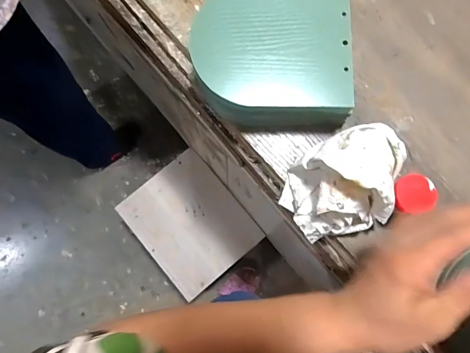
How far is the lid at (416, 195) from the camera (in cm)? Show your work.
Endpoints: (394, 193), (438, 193)
True size ≈ 4.4 cm
Size in pixels = 438 - 394 = 44 px
Focal length ≈ 350 px
Distance from the camera = focal length × true size / size in pixels = 350 × 4.4 / 44 = 35.0 cm
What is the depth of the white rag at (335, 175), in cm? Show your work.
Endpoints: (278, 201), (395, 201)
True size ≈ 12.3 cm
Size in pixels = 395 - 278 = 117 px
Distance from the camera = focal length × true size / size in pixels = 350 × 12.3 / 117 = 36.8 cm
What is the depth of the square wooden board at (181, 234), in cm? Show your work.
Endpoints: (151, 177), (227, 270)
True size ≈ 35.8 cm
Size in pixels = √((227 - 151)² + (270 - 177)²) = 120 px
Distance from the camera = focal length × true size / size in pixels = 350 × 35.8 / 120 = 104.4 cm
